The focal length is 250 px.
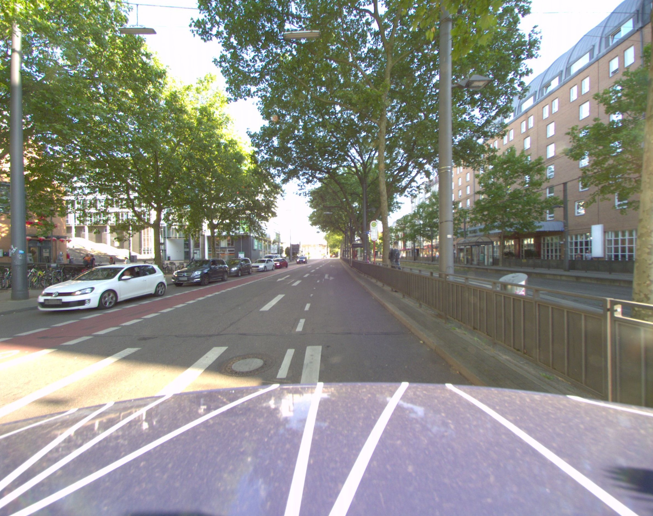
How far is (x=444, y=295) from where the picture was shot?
4938 millimetres

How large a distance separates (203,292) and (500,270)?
2167 cm

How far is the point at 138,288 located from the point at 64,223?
37.9 meters

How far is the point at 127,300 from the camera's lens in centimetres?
878

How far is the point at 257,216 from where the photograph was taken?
3111 centimetres

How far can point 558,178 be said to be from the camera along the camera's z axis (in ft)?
108

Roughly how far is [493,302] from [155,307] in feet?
33.2

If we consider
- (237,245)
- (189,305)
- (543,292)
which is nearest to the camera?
(189,305)

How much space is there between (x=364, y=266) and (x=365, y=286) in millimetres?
4235

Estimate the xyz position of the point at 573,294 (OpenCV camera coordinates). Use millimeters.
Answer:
(9990, 1493, 10476)

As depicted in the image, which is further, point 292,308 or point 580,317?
point 292,308

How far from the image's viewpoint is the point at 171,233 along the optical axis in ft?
218

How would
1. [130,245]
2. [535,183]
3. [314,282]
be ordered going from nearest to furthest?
1. [314,282]
2. [535,183]
3. [130,245]

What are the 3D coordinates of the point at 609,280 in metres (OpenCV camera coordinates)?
(13.70, 1.09, 12.56)

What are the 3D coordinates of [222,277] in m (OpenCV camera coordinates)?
(-7.13, 1.31, 16.91)

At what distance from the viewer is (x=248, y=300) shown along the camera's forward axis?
32.1ft

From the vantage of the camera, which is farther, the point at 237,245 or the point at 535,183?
the point at 237,245

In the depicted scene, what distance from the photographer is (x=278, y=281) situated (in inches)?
667

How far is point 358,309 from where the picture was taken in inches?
301

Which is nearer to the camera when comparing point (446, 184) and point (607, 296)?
point (446, 184)

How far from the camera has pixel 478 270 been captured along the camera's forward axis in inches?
934

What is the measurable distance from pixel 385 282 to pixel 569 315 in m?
7.65

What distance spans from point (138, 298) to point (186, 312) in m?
2.91
